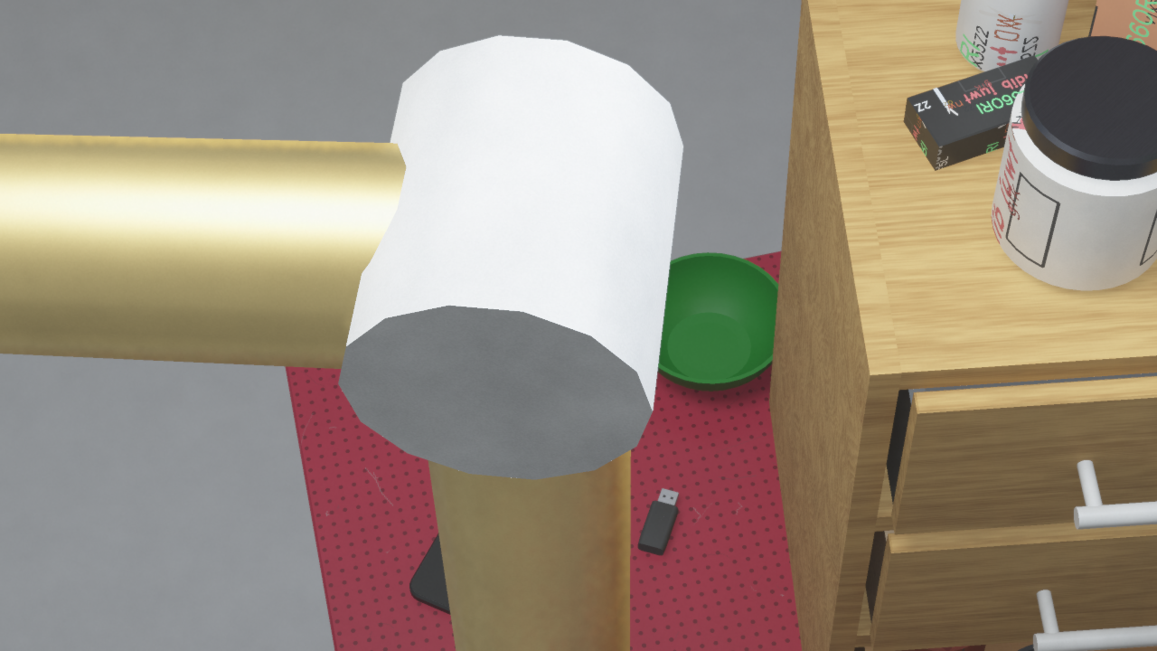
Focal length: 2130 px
Quick one: the jar at x=1082, y=166 or the plug at x=659, y=523, which is farther out from the camera?
plug
The jar at x=1082, y=166 from the plug at x=659, y=523, distance? Measure in metres. Leave out the unit.
0.55
Tell me the distance between the camera and the bowl at x=717, y=322. Measure in metres. Leave out the unit.
1.54
Which is further off, pixel x=1093, y=441 or pixel x=629, y=52?
pixel x=629, y=52
Tell me how far into the scene the box at x=966, y=114 sits, measured from the camera. Measure in metres. Leave out the unit.
1.06
Quick one: depth of pixel x=954, y=334? Measure in metres. Leave out the unit.
1.01
how far between the box at x=966, y=114 and the bowl at x=717, y=322
Measure in metres. Leave out the unit.
0.49
